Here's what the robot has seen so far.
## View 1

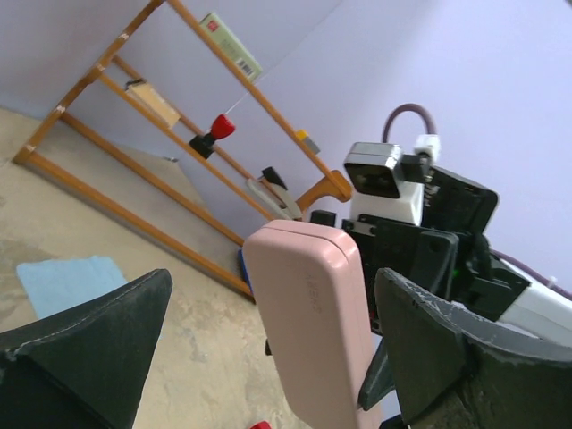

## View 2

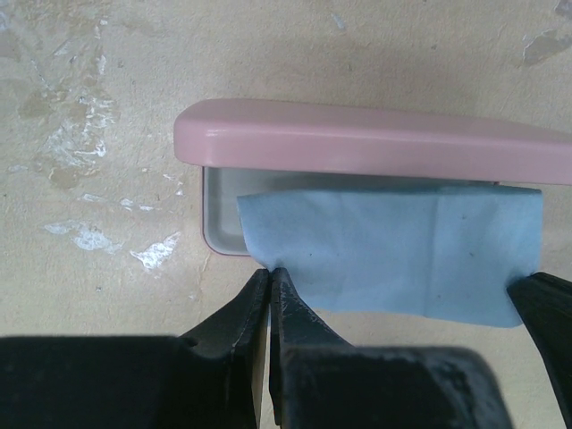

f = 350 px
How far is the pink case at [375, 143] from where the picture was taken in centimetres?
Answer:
11.0 cm
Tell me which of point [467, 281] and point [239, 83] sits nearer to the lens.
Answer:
Point [467, 281]
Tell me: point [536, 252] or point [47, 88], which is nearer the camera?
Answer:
Point [536, 252]
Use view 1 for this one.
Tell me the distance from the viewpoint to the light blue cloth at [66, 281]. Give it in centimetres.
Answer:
39.4 cm
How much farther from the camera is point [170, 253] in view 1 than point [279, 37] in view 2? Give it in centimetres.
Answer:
43.1 cm
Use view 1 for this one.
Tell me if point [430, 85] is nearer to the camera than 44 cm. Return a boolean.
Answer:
False
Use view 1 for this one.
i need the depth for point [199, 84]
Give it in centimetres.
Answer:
76.9 cm
